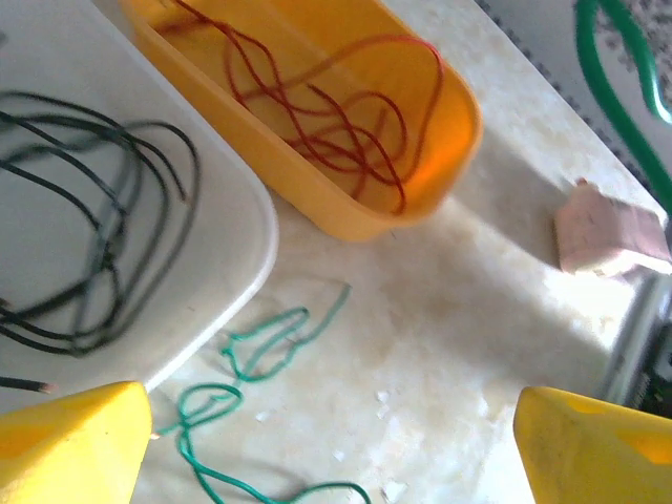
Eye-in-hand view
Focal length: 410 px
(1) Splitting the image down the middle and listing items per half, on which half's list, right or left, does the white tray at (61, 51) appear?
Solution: left
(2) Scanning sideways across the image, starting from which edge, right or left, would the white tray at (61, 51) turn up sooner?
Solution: left
